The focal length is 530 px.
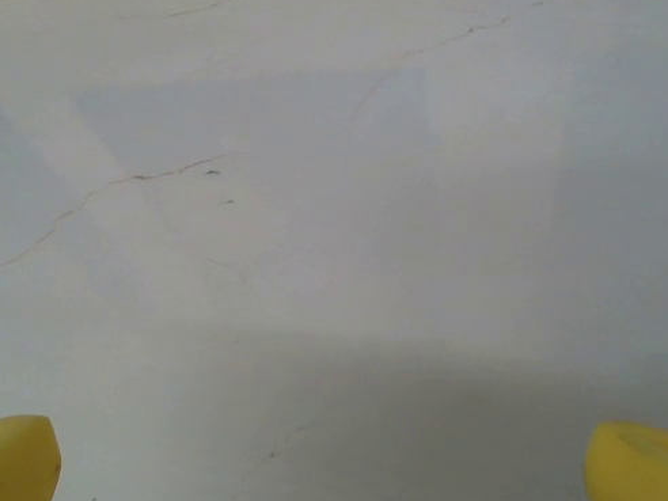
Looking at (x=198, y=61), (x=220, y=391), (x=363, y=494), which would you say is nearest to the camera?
(x=363, y=494)

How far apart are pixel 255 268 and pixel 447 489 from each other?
108 mm

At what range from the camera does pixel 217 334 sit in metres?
0.196

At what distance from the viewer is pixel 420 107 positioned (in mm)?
252

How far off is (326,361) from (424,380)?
0.109ft

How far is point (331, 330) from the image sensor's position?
0.188m

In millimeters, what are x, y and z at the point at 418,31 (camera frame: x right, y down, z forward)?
(46, -119, 292)

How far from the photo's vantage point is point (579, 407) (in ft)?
0.509

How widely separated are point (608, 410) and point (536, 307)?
0.038m

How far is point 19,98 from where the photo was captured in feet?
1.138

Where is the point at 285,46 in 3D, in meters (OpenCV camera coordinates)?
(-0.029, -0.120, 0.311)

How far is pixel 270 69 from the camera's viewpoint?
301 millimetres

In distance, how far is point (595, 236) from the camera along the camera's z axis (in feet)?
0.621

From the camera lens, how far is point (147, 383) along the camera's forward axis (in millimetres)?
190

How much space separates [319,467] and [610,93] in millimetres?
195

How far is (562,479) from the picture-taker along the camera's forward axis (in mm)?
144

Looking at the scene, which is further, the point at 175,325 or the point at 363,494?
the point at 175,325

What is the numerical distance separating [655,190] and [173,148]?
21.7 cm

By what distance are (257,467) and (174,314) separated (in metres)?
0.072

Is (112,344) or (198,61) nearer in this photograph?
(112,344)

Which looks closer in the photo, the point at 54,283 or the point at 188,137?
the point at 54,283

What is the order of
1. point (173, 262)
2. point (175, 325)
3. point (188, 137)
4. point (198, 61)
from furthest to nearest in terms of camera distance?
point (198, 61) → point (188, 137) → point (173, 262) → point (175, 325)

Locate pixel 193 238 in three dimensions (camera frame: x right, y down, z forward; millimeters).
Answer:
(-62, -5, 230)
